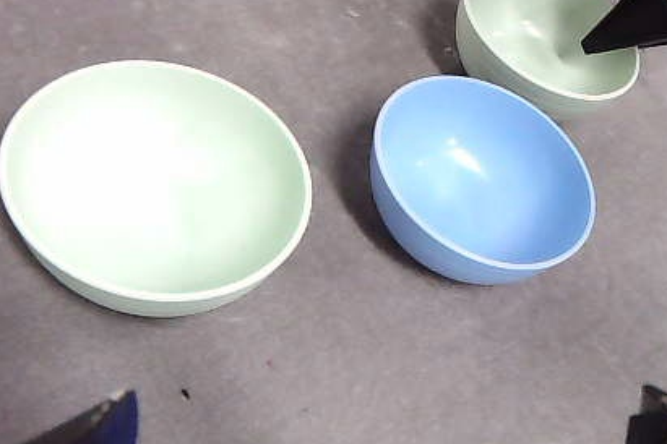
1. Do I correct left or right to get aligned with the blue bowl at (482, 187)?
The answer is right.
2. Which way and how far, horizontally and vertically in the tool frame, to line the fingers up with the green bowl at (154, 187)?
Move the gripper 124 millimetres left and 26 millimetres down.
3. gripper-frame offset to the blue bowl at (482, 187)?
Using the gripper's own axes, the move from the fingertips to the blue bowl at (482, 187) is 60 millimetres right, 47 millimetres down and 346 millimetres forward.
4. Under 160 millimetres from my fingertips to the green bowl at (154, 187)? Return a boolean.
false
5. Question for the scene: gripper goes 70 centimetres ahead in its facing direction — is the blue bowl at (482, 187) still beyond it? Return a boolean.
false
